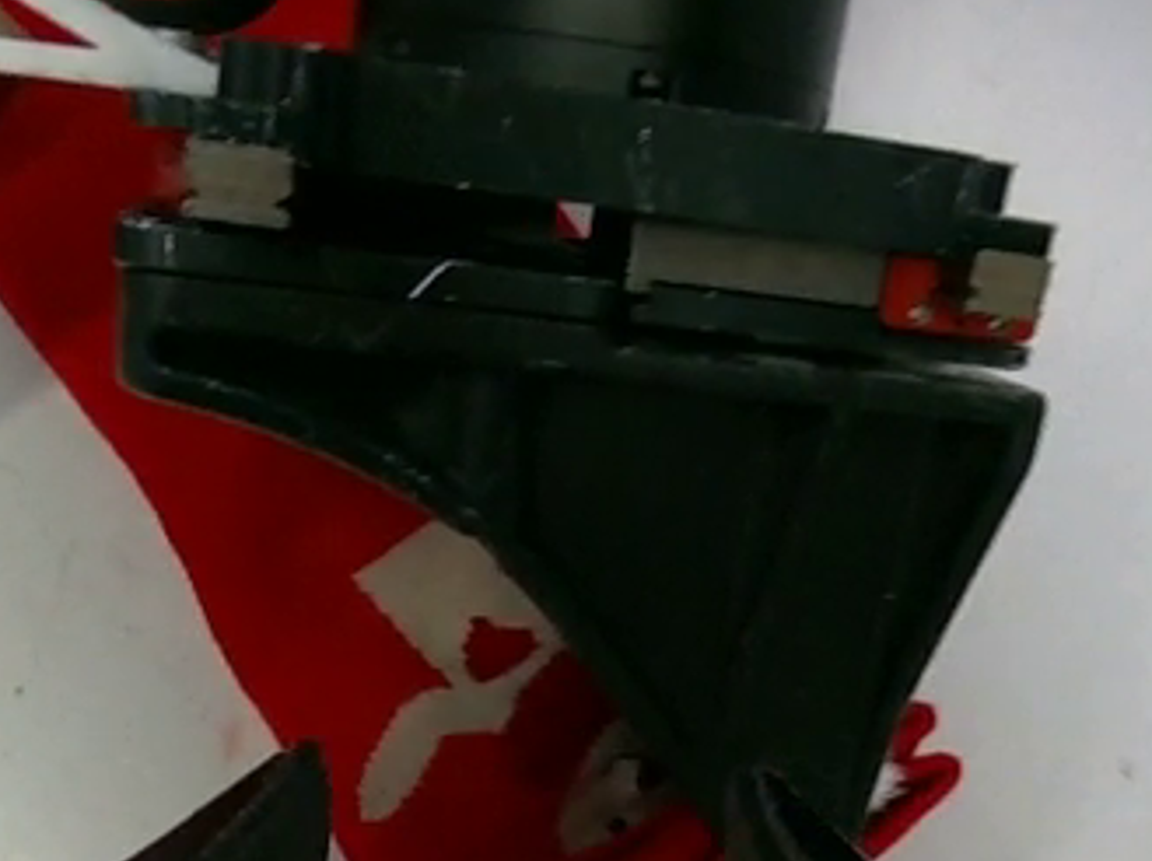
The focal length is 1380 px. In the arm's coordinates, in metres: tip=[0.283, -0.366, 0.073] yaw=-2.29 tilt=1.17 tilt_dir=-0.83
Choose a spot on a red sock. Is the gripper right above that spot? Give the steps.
Red sock: pixel (526, 859)
Going straight down, the gripper lands at: (455, 845)
Error right in the picture ~ 0.011 m
Error up in the picture ~ -0.001 m
Picture right, in the arm's axes = (cos(yaw), sin(yaw)) = (cos(-2.29), sin(-2.29)) = (-0.659, -0.752)
Picture up, in the arm's axes = (-sin(yaw), cos(yaw)) = (0.752, -0.659)
Move = error right * picture right + error up * picture up = 0.011 * (-0.659, -0.752) + (-0.001) * (0.752, -0.659) = (-0.008, -0.008) m
New position = tip + move = (0.283, -0.366) + (-0.008, -0.008) = (0.275, -0.374) m
Distance to move = sqrt((-0.008)**2 + (-0.008)**2) = 0.011 m
Lined up (within 0.02 m)? 0.011 < 0.02, so yes
